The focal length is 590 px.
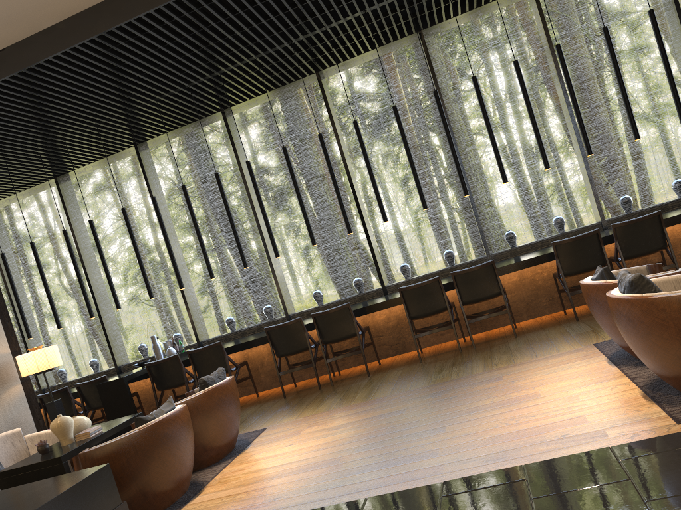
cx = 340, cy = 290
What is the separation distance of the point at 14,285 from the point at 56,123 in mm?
2491

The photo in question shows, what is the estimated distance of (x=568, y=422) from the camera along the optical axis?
3227mm

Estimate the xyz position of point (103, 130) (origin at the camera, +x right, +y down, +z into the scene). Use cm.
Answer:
(-323, -218, 803)

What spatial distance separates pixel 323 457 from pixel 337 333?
8.55 feet

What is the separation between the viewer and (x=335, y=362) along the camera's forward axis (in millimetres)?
6969

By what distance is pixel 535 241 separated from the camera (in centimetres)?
787

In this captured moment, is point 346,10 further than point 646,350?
Yes

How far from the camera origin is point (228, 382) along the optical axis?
479 cm

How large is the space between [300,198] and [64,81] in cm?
284

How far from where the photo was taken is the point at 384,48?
8.07 m

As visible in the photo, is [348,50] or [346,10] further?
[348,50]

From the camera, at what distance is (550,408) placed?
3.55 m

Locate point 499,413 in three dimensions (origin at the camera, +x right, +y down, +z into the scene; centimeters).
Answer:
(101, 79, 375)

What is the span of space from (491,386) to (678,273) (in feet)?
4.92

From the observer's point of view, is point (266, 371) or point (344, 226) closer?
point (266, 371)

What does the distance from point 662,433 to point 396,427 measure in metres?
1.83

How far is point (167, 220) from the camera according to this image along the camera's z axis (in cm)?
916

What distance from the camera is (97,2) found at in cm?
539

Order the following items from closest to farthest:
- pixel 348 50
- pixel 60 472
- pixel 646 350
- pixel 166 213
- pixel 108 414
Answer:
pixel 646 350, pixel 60 472, pixel 108 414, pixel 348 50, pixel 166 213

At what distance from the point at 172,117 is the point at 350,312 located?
13.4 ft

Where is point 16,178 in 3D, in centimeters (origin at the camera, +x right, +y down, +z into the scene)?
(-487, -167, 884)

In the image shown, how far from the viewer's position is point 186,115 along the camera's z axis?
8.49 meters

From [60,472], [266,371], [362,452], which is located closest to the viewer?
[362,452]
